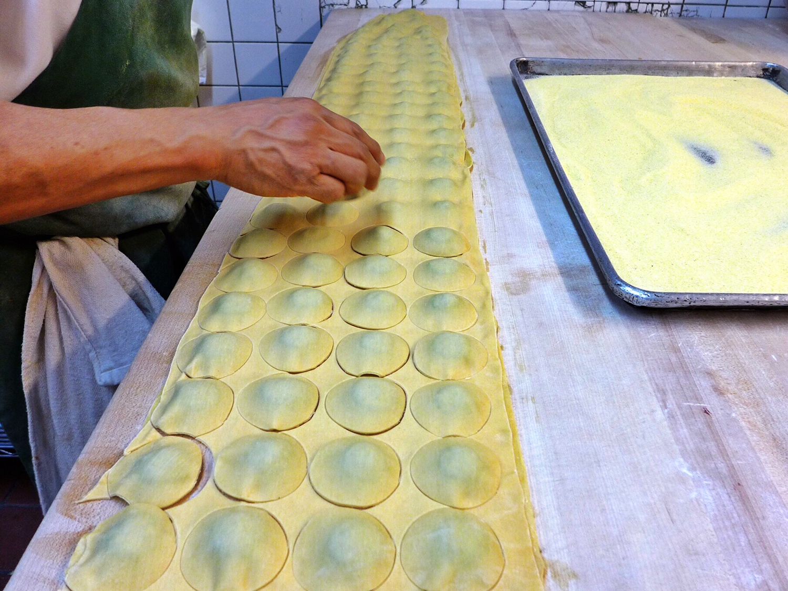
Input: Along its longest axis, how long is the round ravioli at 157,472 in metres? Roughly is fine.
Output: roughly 0.08 m
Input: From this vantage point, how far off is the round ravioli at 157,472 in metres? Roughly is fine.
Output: roughly 0.51 m
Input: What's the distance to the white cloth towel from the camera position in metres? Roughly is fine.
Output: roughly 0.80 m
